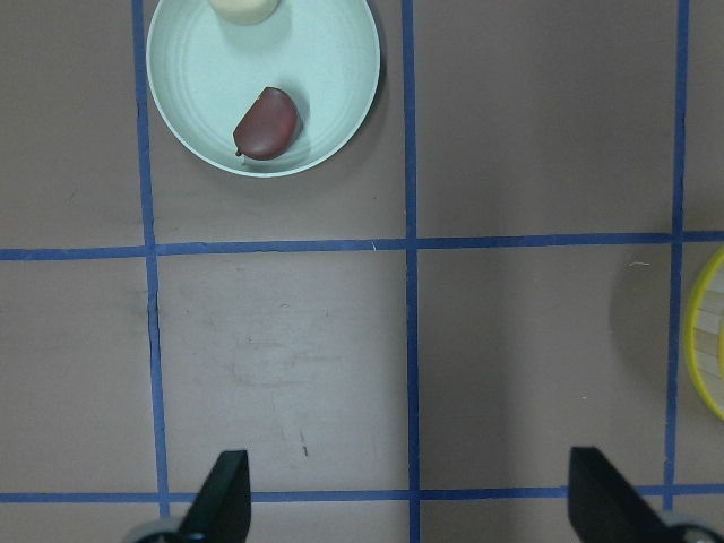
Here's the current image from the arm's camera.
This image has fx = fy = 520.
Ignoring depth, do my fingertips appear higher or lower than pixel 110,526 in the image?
higher
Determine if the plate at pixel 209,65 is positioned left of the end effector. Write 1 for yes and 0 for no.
1
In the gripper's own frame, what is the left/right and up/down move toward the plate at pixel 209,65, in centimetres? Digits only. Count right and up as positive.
(-15.1, 21.0)
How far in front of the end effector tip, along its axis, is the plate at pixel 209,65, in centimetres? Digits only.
32.9
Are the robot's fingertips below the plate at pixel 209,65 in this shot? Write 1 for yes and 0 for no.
1
